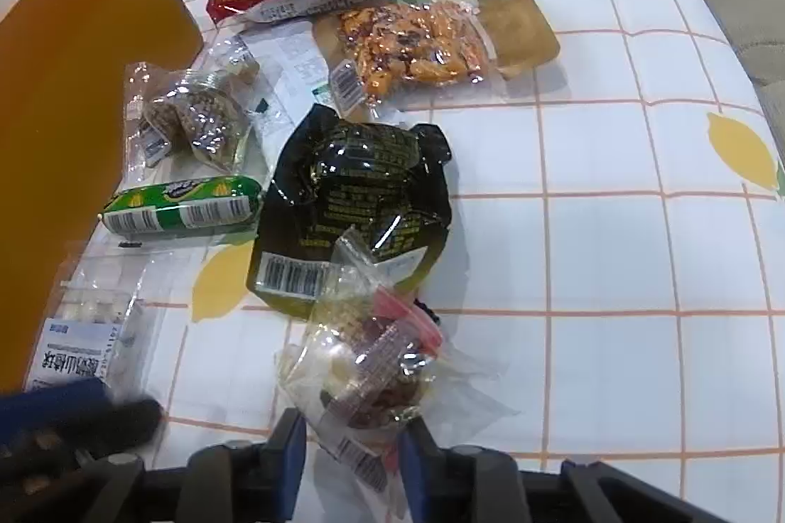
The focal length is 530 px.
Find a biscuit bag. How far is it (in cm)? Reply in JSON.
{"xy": [376, 180], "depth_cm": 18.4}
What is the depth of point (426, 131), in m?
0.200
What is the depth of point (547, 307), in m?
0.178
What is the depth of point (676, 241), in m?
0.170
